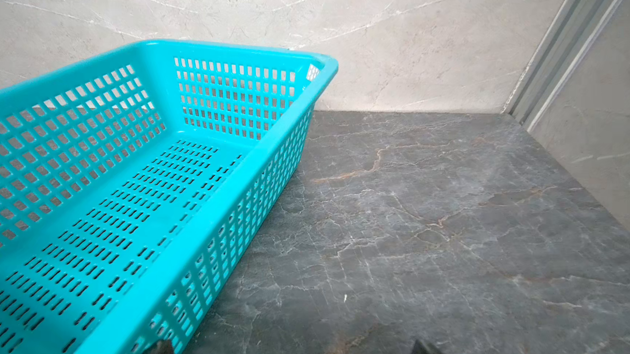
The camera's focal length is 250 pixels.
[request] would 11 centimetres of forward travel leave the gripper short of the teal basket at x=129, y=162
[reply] yes
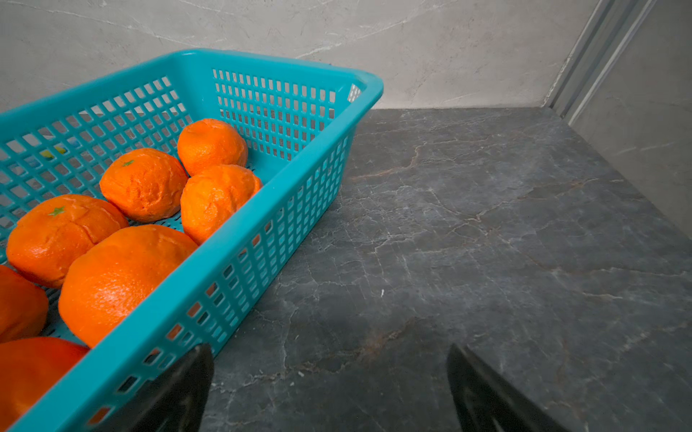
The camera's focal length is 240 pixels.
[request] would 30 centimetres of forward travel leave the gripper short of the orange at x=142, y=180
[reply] no
